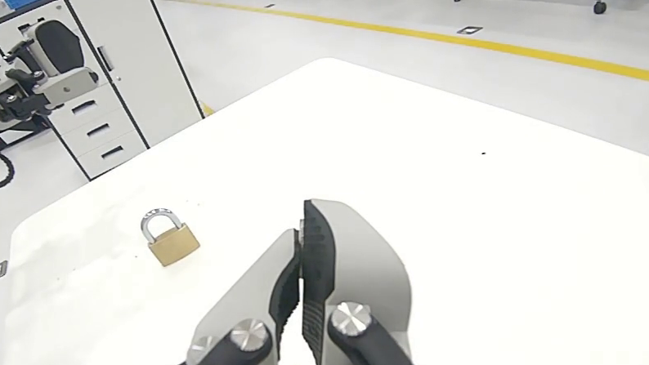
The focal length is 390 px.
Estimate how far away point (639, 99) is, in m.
1.40
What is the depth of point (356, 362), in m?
0.08
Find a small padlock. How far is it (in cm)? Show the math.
Location: (172, 245)
Edges: (149, 246), (182, 224)
Size in pixels = sqrt((182 - 149)**2 + (246 - 224)**2) = 40 px
Real size ~ 4.2 cm
Distance from the camera = focal length * real size / size in pixels = 390 * 4.2 / 40 = 41.0 cm
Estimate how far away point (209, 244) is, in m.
0.42
